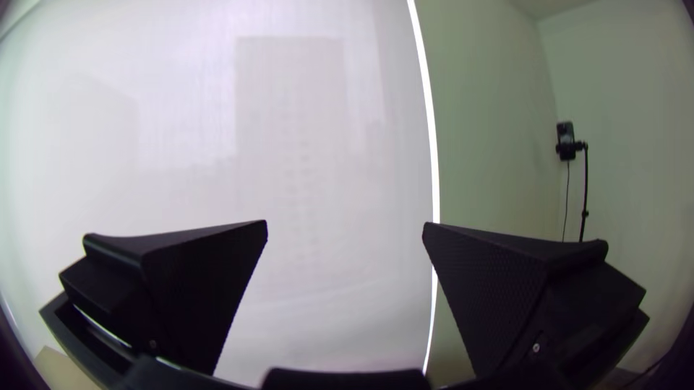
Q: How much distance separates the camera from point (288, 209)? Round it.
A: That's 0.49 meters.
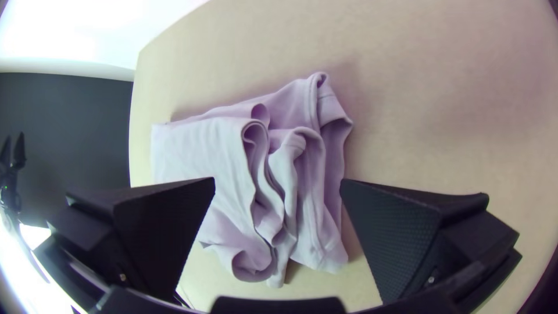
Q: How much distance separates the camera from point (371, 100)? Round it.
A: That's 0.14 meters.
